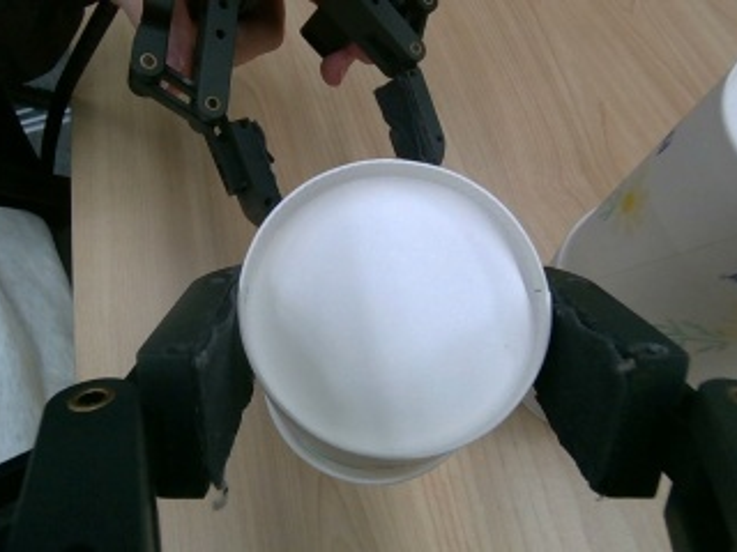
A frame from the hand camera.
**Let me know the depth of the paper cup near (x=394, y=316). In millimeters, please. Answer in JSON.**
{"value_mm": 87}

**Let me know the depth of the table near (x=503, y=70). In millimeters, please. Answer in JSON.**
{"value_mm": 343}

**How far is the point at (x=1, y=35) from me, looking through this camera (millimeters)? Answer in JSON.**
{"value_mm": 260}

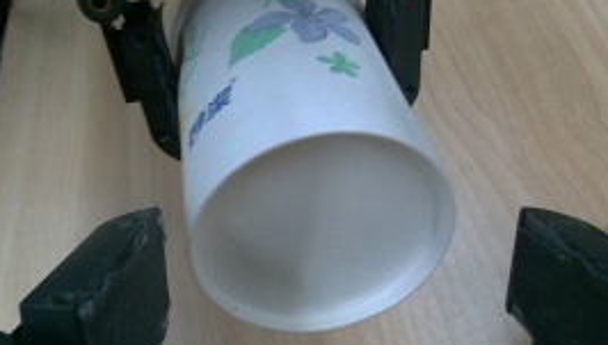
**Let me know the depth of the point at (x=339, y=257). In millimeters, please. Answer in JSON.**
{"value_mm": 103}

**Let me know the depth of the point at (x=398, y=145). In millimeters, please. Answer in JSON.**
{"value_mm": 88}

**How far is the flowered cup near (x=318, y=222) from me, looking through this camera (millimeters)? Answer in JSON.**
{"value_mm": 97}

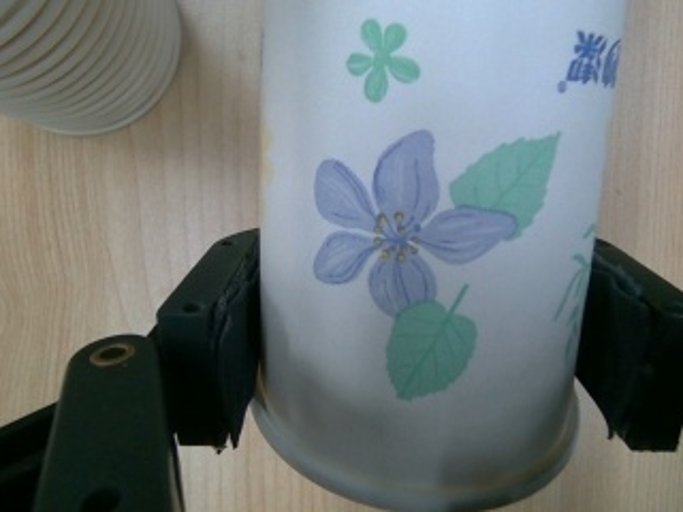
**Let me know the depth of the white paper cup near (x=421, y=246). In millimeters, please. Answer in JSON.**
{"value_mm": 52}

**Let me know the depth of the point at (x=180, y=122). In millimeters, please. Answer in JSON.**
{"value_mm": 171}

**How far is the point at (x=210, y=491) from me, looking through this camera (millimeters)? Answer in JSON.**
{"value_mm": 180}

